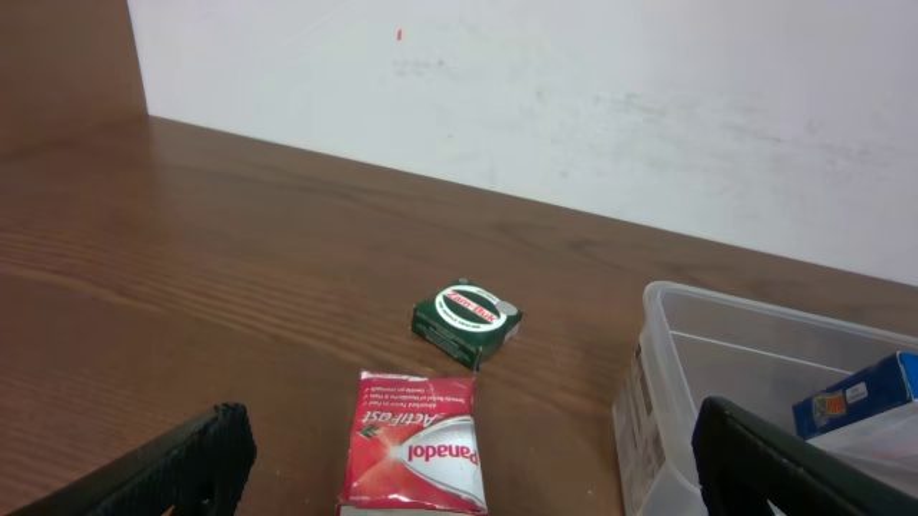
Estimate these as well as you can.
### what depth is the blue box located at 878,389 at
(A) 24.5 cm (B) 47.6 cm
(A)

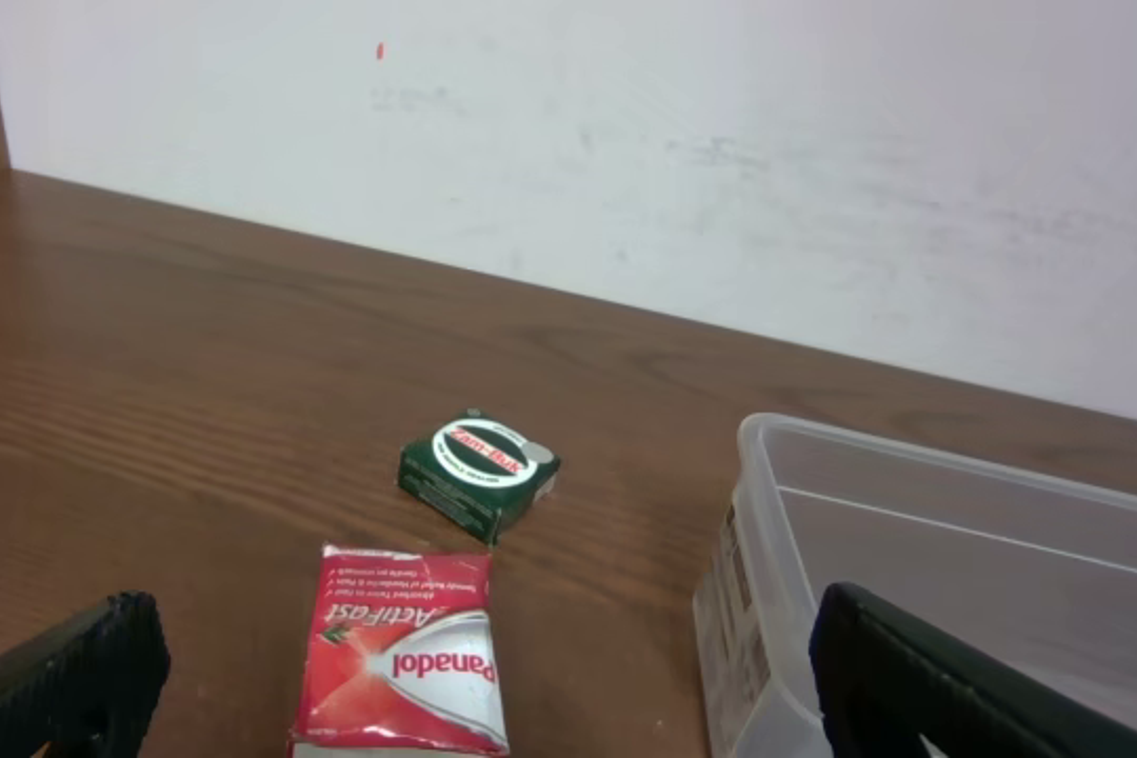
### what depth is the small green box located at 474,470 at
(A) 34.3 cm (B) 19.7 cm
(A)

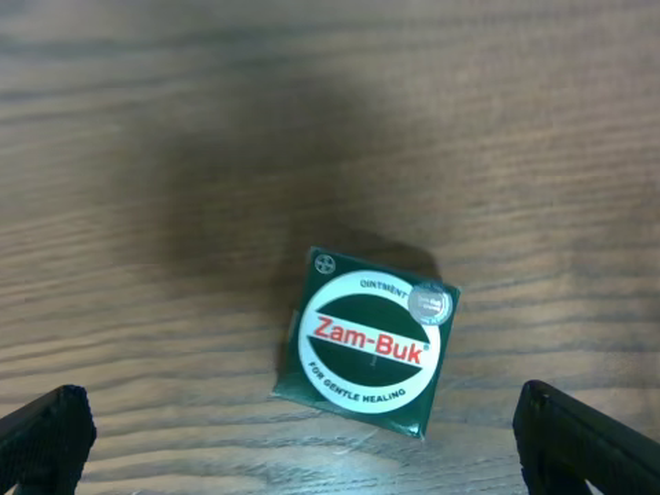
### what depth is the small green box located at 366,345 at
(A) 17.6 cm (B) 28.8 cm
(A)

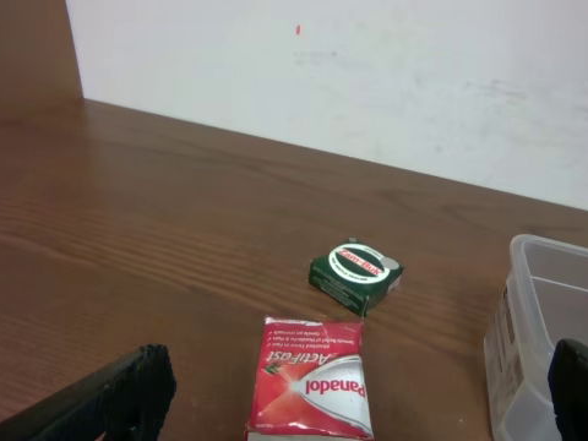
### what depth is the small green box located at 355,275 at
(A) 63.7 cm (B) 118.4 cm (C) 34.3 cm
(C)

